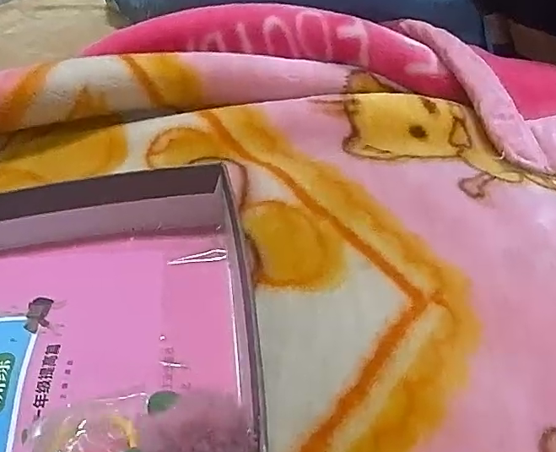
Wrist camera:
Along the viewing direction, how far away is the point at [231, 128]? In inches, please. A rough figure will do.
14 inches
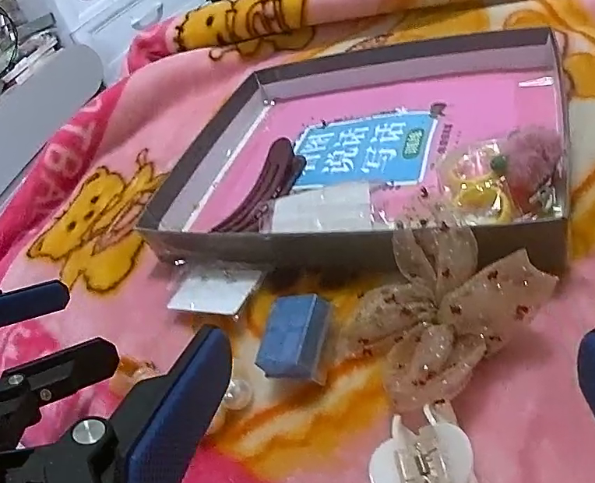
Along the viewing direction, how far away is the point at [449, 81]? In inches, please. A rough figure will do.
15 inches
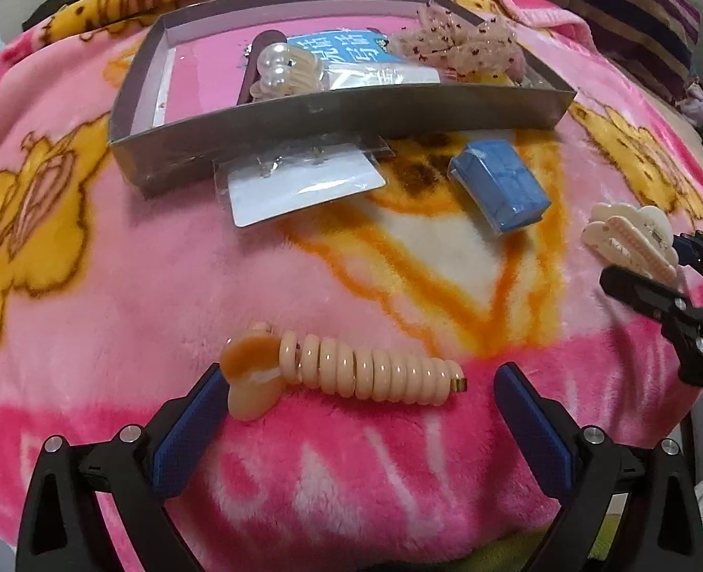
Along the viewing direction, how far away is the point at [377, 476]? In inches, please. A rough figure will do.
4 inches
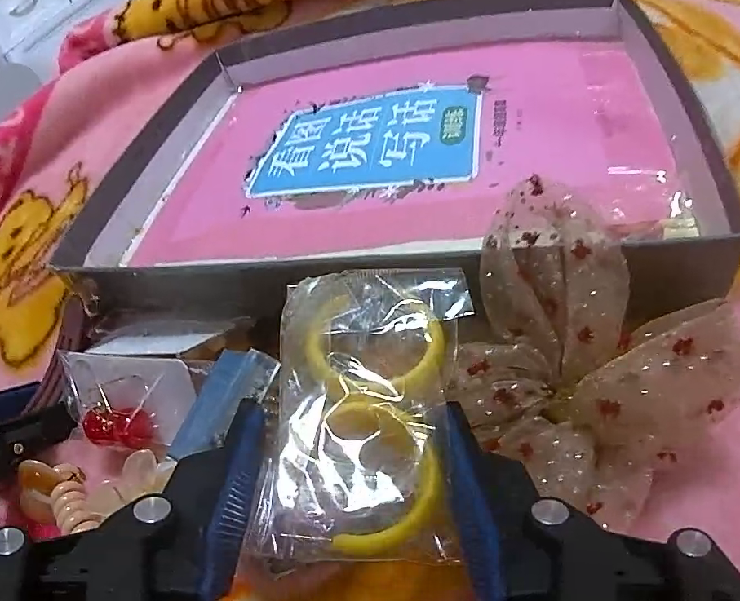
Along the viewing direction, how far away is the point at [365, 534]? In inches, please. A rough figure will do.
4 inches
